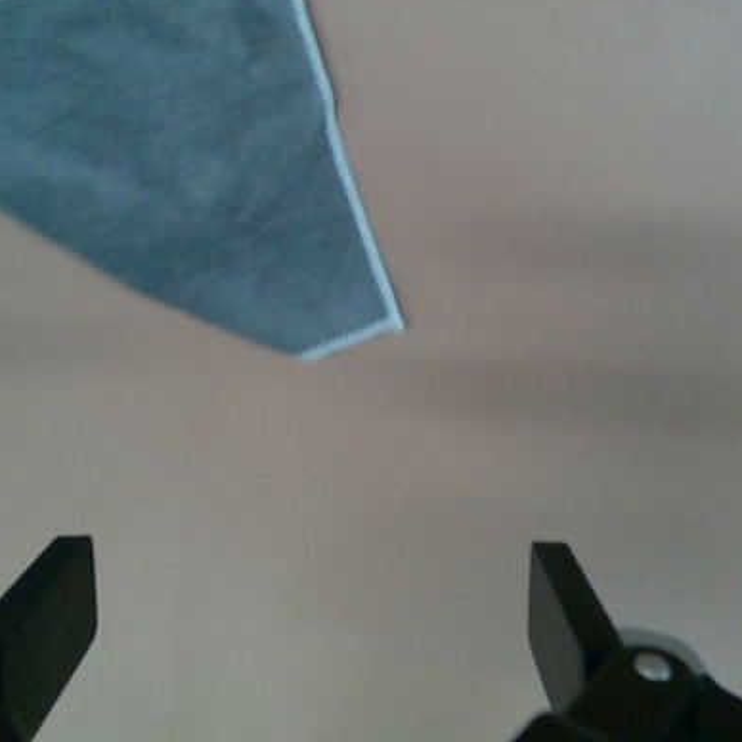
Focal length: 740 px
**Question:** To point the jaws dead-on at the grey towel @ (x=136, y=100), how much should they move horizontally and vertically in the gripper frame in centimeters? Answer in JSON. Use signs: + is right and down.
**Answer:** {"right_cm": -10.9, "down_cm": -13.0}

**Question:** i need the depth for the grey towel @ (x=136, y=100)
(Unit: centimeters) Answer in JSON.
**Answer:** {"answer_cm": 38.9}

